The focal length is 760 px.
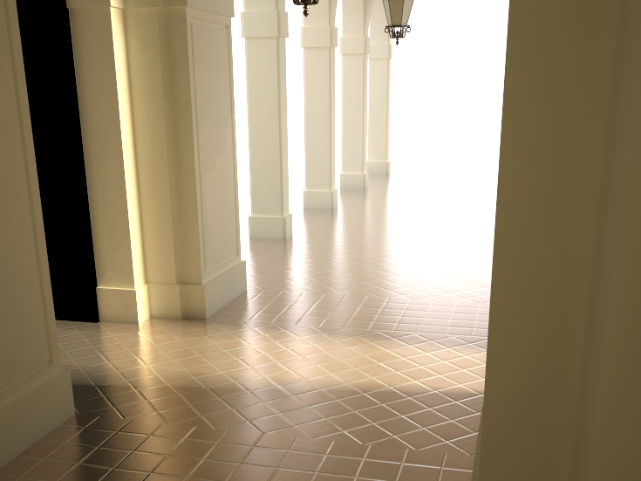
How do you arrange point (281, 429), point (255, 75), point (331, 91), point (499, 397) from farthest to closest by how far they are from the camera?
point (331, 91) > point (255, 75) > point (281, 429) > point (499, 397)

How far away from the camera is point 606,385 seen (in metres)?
2.97

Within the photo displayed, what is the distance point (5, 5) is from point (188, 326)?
14.2 feet

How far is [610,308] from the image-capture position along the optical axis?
297 cm

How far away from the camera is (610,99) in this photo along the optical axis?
12.0 ft

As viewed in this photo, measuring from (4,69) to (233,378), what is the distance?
11.1ft

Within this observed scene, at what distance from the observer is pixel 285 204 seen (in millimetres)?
14627

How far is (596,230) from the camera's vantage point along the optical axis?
3.73 m

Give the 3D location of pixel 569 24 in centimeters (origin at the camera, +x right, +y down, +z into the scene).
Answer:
(115, -99, 372)

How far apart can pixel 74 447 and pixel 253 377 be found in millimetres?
2011

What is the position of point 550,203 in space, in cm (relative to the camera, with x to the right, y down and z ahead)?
(115, -18, 387)

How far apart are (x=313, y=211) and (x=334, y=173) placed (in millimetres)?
1108

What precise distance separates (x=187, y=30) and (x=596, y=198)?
6176 millimetres

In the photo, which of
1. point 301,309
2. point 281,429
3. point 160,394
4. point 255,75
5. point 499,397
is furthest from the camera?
point 255,75

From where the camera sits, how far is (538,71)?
3785 mm

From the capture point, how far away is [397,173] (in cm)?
2596

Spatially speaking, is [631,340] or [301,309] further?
[301,309]

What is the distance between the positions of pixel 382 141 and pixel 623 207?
2274cm

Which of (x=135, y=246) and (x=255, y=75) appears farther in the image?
(x=255, y=75)

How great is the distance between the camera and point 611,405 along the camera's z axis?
298 centimetres

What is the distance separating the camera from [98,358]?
803 cm

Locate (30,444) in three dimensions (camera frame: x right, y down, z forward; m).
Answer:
(-2.33, 1.63, 5.96)

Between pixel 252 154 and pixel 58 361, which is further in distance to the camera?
pixel 252 154
